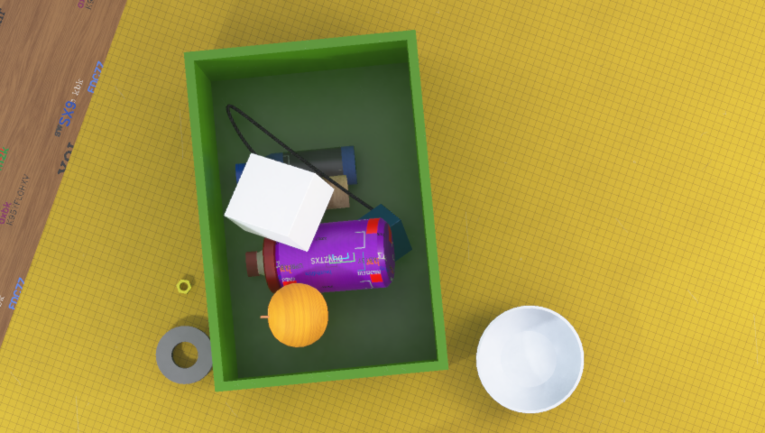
### More than 1 m between the camera and the box @ x=279, y=201?
a) Yes
b) No
a

### How far away from the viewer does the jar @ x=335, y=258 sit?
a) 5.73 m
b) 2.65 m
b

### Depth reading at the spot at pixel x=224, y=300?
a) 2.74 m
b) 4.74 m
a

